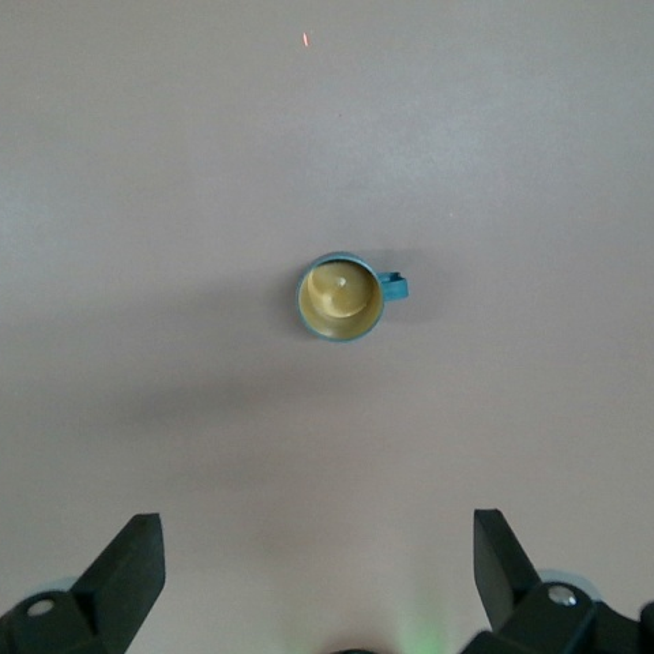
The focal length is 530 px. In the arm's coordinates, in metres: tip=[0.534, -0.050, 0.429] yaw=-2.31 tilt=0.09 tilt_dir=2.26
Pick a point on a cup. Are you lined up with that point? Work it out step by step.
Cup: at (342, 296)
Going straight down, the gripper lands at: (344, 303)
Gap right in the image ≈ -0.002 m
Gap up in the image ≈ 0.007 m
Image right, in the arm's axes = (cos(yaw), sin(yaw)) = (cos(-2.31), sin(-2.31)) = (-0.674, -0.739)
Image up, in the arm's axes = (-sin(yaw), cos(yaw)) = (0.739, -0.674)
Move = gap right × image right + gap up × image up = -0.002 × (-0.674, -0.739) + 0.007 × (0.739, -0.674) = (0.007, -0.003) m
Target = tip + move = (0.534, -0.050) + (0.007, -0.003) = (0.541, -0.053) m
Length of the move = √(0.007² + (-0.003)²) = 0.008 m
Lined up (within 0.02 m)? 0.008 < 0.02, so yes
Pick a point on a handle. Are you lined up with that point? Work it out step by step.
Handle: at (394, 285)
Going straight down, the gripper lands at: (344, 303)
Gap right in the image ≈ 0.049 m
Gap up in the image ≈ 0.028 m
Image right, in the arm's axes = (cos(yaw), sin(yaw)) = (cos(-2.31), sin(-2.31)) = (-0.674, -0.739)
Image up, in the arm's axes = (-sin(yaw), cos(yaw)) = (0.739, -0.674)
Move = gap right × image right + gap up × image up = 0.049 × (-0.674, -0.739) + 0.028 × (0.739, -0.674) = (-0.012, -0.055) m
Target = tip + move = (0.534, -0.050) + (-0.012, -0.055) = (0.522, -0.105) m
Length of the move = √((-0.012)² + (-0.055)²) = 0.056 m
Lined up (within 0.02 m)? 0.056 ≥ 0.02, so no
